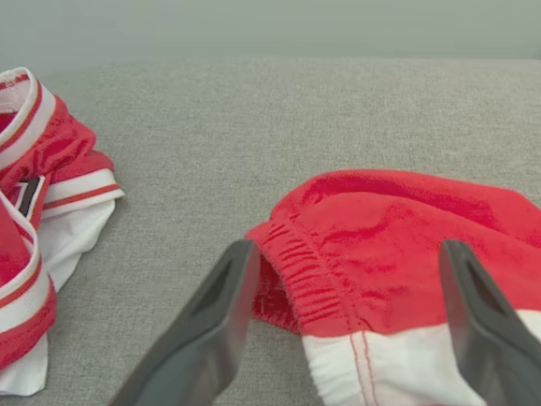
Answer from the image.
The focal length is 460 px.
please estimate depth for pixel (x=219, y=9)
A. 350.7 centimetres
B. 115.6 centimetres
C. 201.4 centimetres
D. 66.4 centimetres
D
From pixel (x=14, y=131), how far is pixel (x=219, y=9)?
A. 23.6 centimetres
B. 5.7 centimetres
C. 11.6 centimetres
D. 47.7 centimetres
D
I need to know which is nearer the camera, pixel (x=263, y=131) or pixel (x=56, y=319).
A. pixel (x=263, y=131)
B. pixel (x=56, y=319)
B
I'd like the distance from the camera to pixel (x=348, y=355).
A. 8.5 centimetres
B. 5.9 centimetres
C. 12.3 centimetres
D. 4.1 centimetres
C
What's the spatial distance between pixel (x=426, y=228) and pixel (x=56, y=319)?
A. 7.7 centimetres
B. 19.3 centimetres
C. 12.2 centimetres
D. 30.5 centimetres
B
What's the z-distance of pixel (x=426, y=228) from the camera?
A. 49.5 centimetres
B. 15.8 centimetres
C. 23.1 centimetres
D. 33.8 centimetres
B
